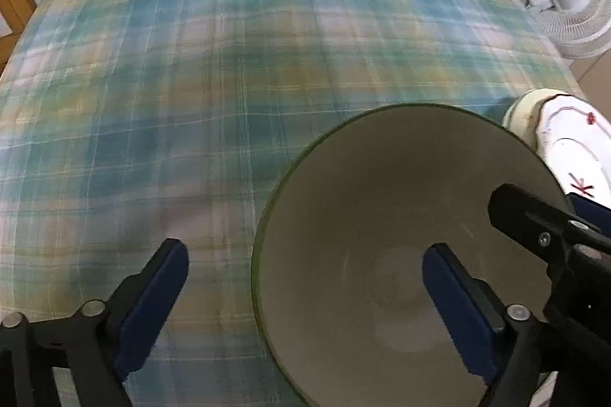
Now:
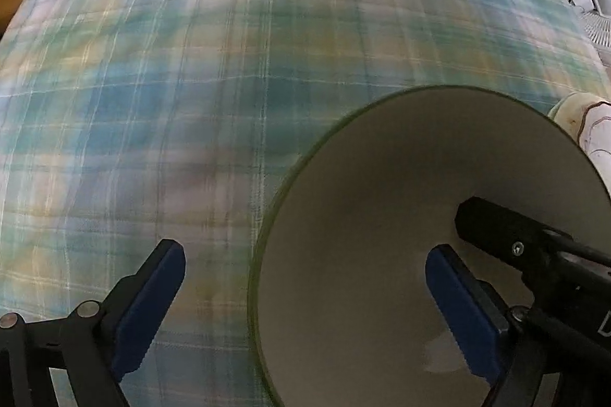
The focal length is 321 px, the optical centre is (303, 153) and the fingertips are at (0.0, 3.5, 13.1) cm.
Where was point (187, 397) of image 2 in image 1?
out of view
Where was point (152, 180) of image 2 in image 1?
[154, 214]
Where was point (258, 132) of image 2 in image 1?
[244, 163]
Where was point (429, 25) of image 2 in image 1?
[388, 50]
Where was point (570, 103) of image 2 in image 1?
[527, 100]
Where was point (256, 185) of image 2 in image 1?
[248, 210]
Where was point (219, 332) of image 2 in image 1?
[230, 343]
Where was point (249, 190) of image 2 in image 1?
[242, 215]
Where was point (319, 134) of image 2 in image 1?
[295, 157]
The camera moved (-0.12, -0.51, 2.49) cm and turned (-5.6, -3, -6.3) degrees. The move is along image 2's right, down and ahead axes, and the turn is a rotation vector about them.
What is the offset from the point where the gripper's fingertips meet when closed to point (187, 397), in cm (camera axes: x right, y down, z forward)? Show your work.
In image 1: out of view, so can't triangulate
Depth by eye ≈ 13.0 cm
Right of the camera ≈ -6.4 cm
Down from the camera ≈ 13.4 cm
Offset = (right, down, depth) − fingertips = (-6.4, 13.4, 13.0) − (0.0, 3.5, 13.1) = (-6.4, 9.9, -0.1) cm
Between the fingers? no
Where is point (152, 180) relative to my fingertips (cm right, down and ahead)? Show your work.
In image 1: (154, 214)
Lens distortion: too large to triangulate
Depth by eye ≈ 17.2 cm
Right of the camera ≈ -8.8 cm
Down from the camera ≈ 1.5 cm
Offset = (right, down, depth) − fingertips = (-8.8, 1.5, 17.2) − (0.0, 3.5, 13.1) = (-8.8, -2.0, 4.1) cm
Between the fingers? no
